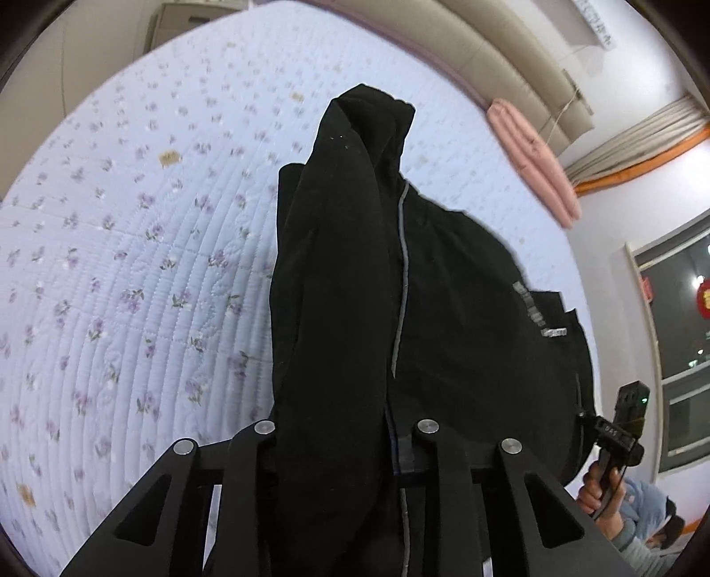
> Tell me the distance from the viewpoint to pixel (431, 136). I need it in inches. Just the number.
18.2
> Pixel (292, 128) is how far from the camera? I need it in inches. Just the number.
10.2
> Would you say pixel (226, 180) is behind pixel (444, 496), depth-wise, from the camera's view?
Yes.
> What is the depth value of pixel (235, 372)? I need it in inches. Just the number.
6.3
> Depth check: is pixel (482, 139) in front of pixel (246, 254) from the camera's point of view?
No.
